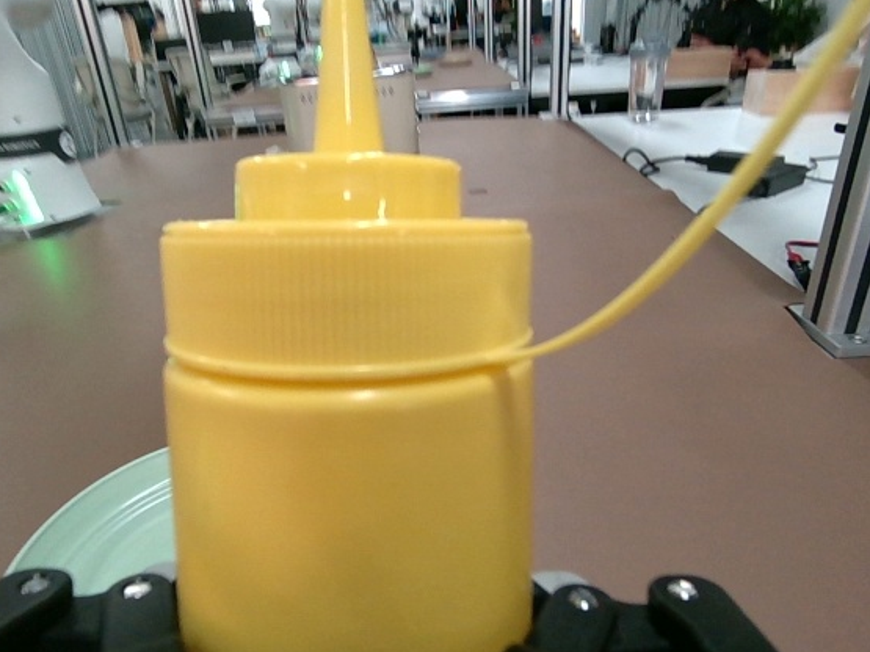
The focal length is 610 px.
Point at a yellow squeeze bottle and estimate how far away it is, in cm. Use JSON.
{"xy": [351, 480], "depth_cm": 7.9}
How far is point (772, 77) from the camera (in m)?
1.427
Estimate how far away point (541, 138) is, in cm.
135.2
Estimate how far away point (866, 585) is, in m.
0.305
